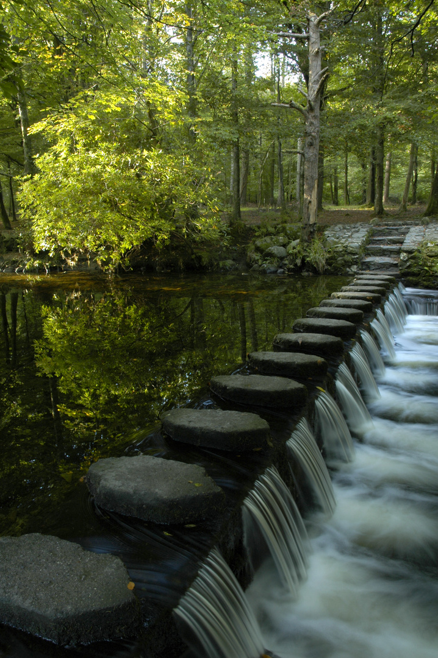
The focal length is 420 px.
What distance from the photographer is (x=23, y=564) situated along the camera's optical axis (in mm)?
1517

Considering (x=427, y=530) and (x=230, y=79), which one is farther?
(x=230, y=79)

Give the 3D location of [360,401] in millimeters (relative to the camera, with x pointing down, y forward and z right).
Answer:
(752, 4301, 1462)

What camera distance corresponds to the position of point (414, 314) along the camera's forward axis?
878cm

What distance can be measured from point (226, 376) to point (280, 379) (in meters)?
0.46

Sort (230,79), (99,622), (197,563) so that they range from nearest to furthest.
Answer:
(99,622), (197,563), (230,79)

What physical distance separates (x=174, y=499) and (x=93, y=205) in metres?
10.5

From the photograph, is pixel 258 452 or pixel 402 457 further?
pixel 402 457

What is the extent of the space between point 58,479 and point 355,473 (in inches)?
92.9

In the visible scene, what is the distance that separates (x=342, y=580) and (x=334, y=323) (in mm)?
3123

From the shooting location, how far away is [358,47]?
13.8 m

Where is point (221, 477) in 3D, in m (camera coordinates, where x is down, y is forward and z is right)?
(0.80, 2.23, 0.01)

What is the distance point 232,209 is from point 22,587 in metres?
16.6

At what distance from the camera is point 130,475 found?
2.05 meters

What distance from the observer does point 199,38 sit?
16.0 metres

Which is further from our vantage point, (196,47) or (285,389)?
(196,47)

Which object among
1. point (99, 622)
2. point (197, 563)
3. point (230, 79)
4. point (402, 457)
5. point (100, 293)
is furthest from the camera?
point (230, 79)

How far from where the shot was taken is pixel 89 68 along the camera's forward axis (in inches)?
321

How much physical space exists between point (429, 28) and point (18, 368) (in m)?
12.7

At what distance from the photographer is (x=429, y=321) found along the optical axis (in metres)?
8.20

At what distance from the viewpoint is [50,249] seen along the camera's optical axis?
13562 mm

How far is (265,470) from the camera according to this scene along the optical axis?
7.70 feet

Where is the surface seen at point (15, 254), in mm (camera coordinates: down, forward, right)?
(-3205, 17891, -8725)
